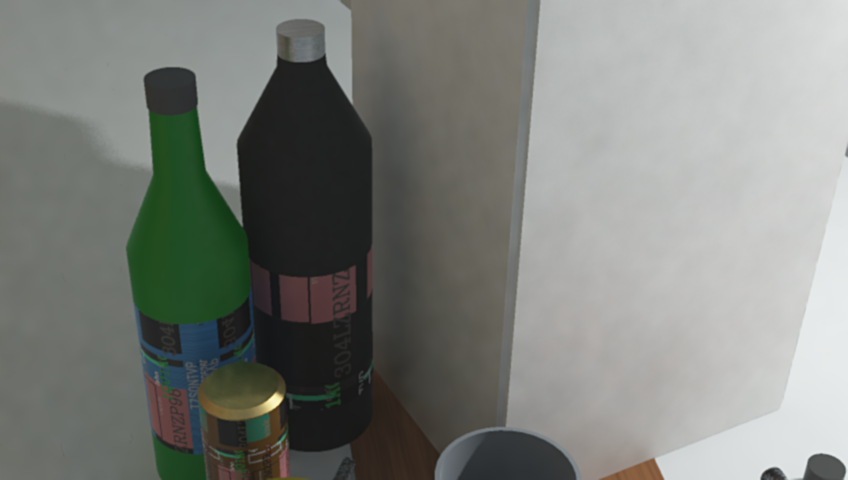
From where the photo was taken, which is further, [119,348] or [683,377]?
[119,348]

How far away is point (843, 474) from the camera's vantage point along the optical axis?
806 mm

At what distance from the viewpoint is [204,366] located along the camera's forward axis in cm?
74.6

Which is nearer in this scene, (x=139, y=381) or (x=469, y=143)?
(x=469, y=143)

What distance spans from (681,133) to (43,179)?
0.718 metres

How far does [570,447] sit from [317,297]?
201 mm

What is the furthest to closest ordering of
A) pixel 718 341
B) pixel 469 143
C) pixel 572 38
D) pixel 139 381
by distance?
pixel 139 381
pixel 718 341
pixel 469 143
pixel 572 38

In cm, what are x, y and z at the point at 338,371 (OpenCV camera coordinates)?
(-6.0, 9.2, 81.1)

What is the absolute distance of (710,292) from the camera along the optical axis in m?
0.781

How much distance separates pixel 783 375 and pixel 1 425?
1.927 ft

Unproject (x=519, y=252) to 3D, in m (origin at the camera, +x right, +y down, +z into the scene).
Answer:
(0.056, 0.007, 0.676)

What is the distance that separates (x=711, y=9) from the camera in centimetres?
65.2

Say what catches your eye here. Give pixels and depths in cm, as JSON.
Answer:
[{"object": "bottle", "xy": [310, 241], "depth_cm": 74.6}]

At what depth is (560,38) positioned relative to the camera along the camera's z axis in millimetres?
610

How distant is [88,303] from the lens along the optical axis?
3.258 ft

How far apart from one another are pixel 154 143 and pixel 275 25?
85.6cm

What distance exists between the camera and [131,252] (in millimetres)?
719

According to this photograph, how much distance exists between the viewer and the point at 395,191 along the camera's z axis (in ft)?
2.633
